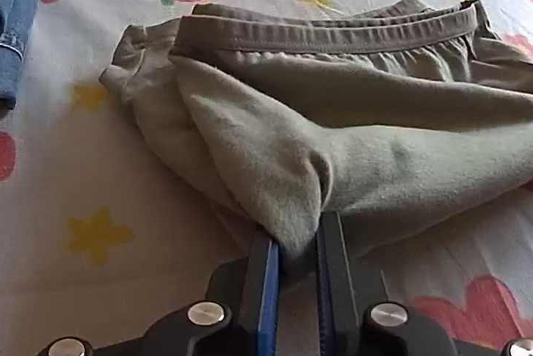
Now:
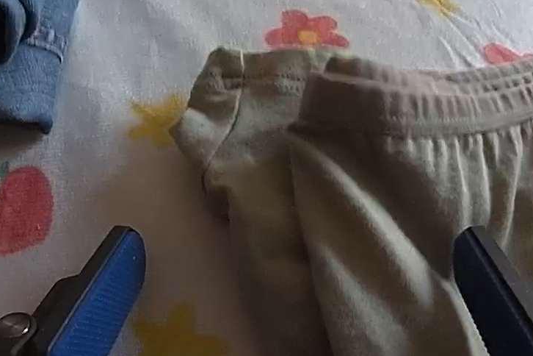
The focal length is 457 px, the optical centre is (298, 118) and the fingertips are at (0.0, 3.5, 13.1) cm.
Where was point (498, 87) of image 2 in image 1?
[340, 26]
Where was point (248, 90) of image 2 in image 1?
[150, 48]
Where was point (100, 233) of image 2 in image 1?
[50, 167]
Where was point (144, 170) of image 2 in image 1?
[84, 126]
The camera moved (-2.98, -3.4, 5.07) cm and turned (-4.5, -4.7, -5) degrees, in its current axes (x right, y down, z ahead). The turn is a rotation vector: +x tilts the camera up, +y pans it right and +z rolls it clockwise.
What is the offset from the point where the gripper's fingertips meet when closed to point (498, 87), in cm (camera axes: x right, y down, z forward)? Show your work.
Same point in image 1: (340, 26)
Lens distortion: too large to triangulate
Depth ~ 14.3 cm
Right of the camera ~ 6.7 cm
Down from the camera ~ -1.0 cm
From the fingertips = (right, down, depth) - fingertips = (6.7, -1.0, 14.3) - (0.0, 3.5, 13.1) = (6.7, -4.5, 1.2) cm
If I closed now, would that point be between the fingertips? no
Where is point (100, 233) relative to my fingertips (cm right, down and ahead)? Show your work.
Same point in image 1: (50, 167)
Lens distortion: large, but it mostly cancels out here
Without the rotation = (50, 167) rotated by (4.5, 4.7, 5) degrees = (96, 110)
Shift in y = 110 - 233 = -123 px
Pixels from centre = 110 - 118 = -8 px
Depth = (focal length * move down - pixels from centre * move ahead) / shift = (457 * (-3.4) - (-8) * 5.07) / (-123) = (-1553.8 - (-40.56)) / (-123) = -1513.24 / (-123) = 12.3 cm
Right of the camera ~ -5.8 cm
Down from the camera ~ 3.4 cm
From the fingertips = (right, down, depth) - fingertips = (-5.8, 3.4, 12.3) - (0.0, 3.5, 13.1) = (-5.8, -0.1, -0.8) cm
If I closed now, would that point be between the fingertips? no
